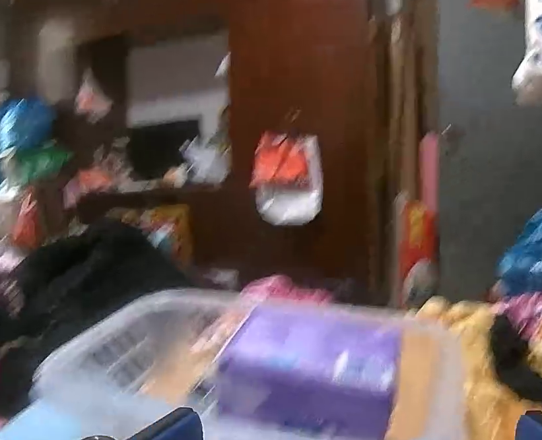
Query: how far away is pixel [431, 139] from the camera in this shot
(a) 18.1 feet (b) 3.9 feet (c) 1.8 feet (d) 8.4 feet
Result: d
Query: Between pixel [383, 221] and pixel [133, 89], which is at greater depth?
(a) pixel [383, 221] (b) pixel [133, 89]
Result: b
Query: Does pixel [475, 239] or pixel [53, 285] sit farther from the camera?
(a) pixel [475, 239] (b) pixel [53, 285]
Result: a
